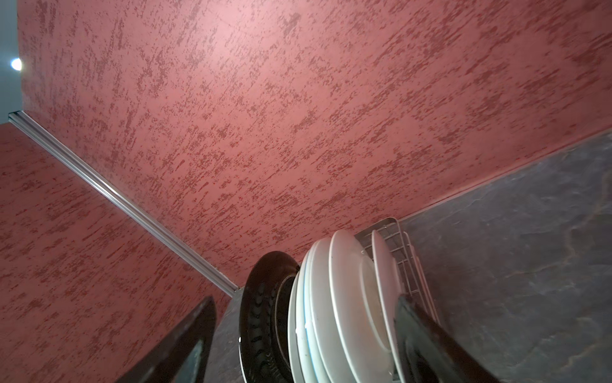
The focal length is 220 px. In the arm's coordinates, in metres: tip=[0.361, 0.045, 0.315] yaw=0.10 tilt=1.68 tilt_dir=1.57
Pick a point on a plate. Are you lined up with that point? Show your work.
Plate: at (355, 299)
Spot straight below the gripper: below the image
Error right in the image ≈ -0.031 m
Error up in the image ≈ 0.125 m
Image right, in the arm's axes = (cos(yaw), sin(yaw)) = (cos(0.10), sin(0.10)) = (0.995, 0.100)
Image up, in the arm's axes = (-sin(yaw), cos(yaw)) = (-0.100, 0.995)
Move = error right * image right + error up * image up = -0.031 * (0.995, 0.100) + 0.125 * (-0.100, 0.995) = (-0.043, 0.121) m
New position = tip + move = (0.361, 0.045) + (-0.043, 0.121) = (0.318, 0.166) m
Distance to move = sqrt((-0.043)^2 + 0.121^2) = 0.128 m
Lined up (within 0.02 m)? 0.128 >= 0.02, so no
